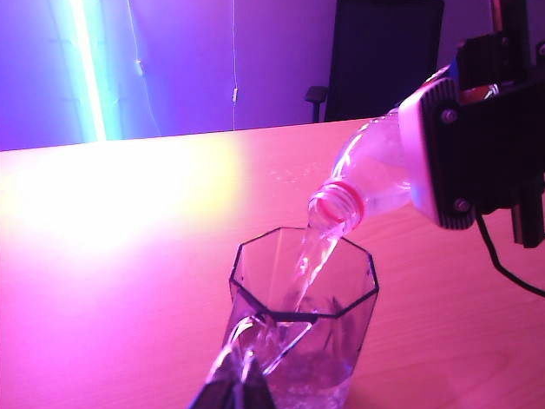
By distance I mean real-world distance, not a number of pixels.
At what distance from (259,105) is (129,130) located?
609 millimetres

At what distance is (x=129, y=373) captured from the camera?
27.5cm

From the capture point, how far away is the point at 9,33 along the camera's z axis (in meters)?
1.477

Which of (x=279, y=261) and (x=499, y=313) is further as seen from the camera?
(x=499, y=313)

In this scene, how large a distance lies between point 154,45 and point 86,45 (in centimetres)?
25.8

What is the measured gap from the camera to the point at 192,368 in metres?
0.278

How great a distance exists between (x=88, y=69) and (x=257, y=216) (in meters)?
1.480

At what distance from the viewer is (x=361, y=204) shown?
0.774ft

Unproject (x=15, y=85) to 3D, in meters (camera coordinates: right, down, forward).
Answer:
(-1.003, -0.464, 1.561)

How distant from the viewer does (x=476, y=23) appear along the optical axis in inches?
71.82

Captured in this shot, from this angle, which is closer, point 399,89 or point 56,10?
point 56,10

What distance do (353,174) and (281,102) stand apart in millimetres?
1777

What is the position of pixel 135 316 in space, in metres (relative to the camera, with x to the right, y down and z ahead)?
(-0.110, 0.090, 0.322)

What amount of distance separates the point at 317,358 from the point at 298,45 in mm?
1859

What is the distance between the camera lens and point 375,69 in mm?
1700

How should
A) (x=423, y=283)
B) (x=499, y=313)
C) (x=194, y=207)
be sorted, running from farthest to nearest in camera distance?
(x=194, y=207)
(x=423, y=283)
(x=499, y=313)

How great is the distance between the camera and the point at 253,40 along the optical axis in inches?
70.22

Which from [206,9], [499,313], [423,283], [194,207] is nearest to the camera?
[499,313]

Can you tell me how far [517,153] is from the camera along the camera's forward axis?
0.195 m

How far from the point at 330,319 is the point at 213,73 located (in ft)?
5.771

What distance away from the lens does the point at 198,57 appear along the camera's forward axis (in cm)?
174.2

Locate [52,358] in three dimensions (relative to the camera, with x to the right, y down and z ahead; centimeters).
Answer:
(-15.7, 11.0, 28.5)

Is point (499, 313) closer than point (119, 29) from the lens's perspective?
Yes
